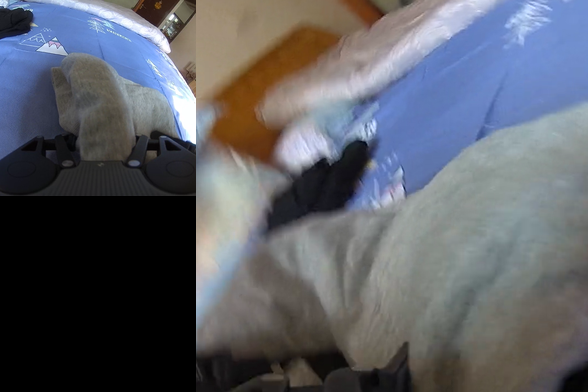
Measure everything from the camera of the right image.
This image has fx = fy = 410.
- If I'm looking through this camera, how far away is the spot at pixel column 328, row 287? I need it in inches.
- 8.0 inches
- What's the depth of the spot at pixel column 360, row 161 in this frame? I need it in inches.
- 27.3 inches
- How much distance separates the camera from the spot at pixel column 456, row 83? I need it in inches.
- 23.7 inches
